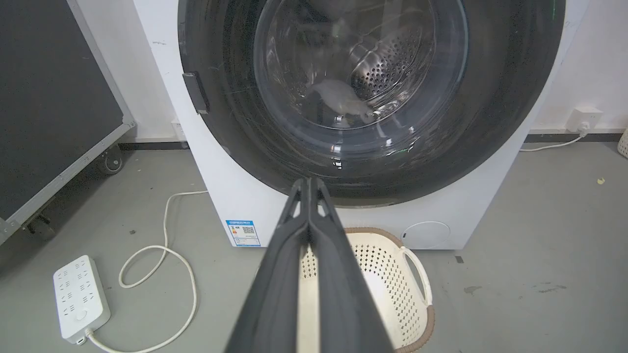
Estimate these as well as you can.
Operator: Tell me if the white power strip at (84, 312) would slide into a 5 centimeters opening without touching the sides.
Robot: No
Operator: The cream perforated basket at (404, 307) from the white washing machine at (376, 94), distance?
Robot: About 41.8 centimeters
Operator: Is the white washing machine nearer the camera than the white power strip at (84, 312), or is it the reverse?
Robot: The white washing machine
